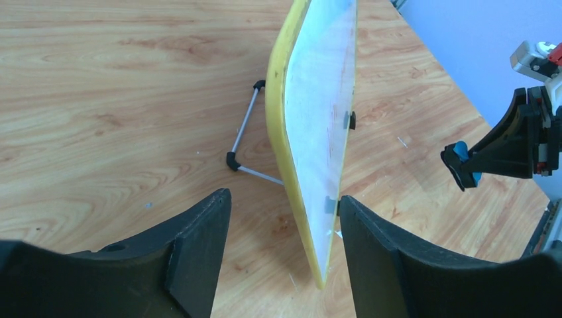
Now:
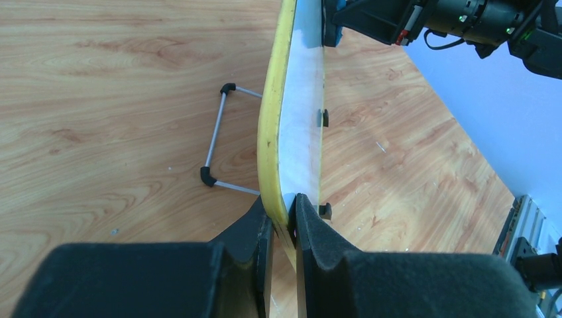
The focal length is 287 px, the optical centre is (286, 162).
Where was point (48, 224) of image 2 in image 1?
[92, 195]
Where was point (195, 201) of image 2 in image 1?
[220, 183]
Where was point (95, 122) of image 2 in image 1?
[133, 109]
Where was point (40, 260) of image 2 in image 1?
[85, 225]
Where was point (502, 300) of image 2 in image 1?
on the gripper
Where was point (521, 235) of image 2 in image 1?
[556, 238]
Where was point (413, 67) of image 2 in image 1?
[438, 67]
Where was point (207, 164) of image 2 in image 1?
[233, 150]
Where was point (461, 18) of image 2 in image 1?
moved
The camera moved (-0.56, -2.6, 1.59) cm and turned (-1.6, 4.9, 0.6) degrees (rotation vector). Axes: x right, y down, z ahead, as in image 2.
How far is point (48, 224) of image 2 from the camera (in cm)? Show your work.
Same point in image 1: (92, 195)
Lens distortion: small
Corrected for the turn = (92, 195) rotated by (1.6, -4.9, -0.6) degrees = (55, 191)
Shift in y = 191 − 224 = -33 px
Pixels from centre = 191 − 162 = 29 px
Depth = (focal length × move down − pixels from centre × move ahead) ÷ shift = (287 × (-2.6) − 29 × 1.59) ÷ (-33) = (-746.2 − 46.11) ÷ (-33) = -792.31 ÷ (-33) = 24.0 cm
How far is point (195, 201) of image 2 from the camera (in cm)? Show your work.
Same point in image 1: (220, 183)
Lens distortion: small
Corrected for the turn = (220, 183) rotated by (1.6, -4.9, -0.6) degrees = (194, 176)
Shift in y = 176 − 201 = -25 px
Pixels from centre = 176 − 162 = 14 px
Depth = (focal length × move down − pixels from centre × move ahead) ÷ shift = (287 × (-2.6) − 14 × 1.59) ÷ (-25) = (-746.2 − 22.26) ÷ (-25) = -768.46 ÷ (-25) = 30.7 cm
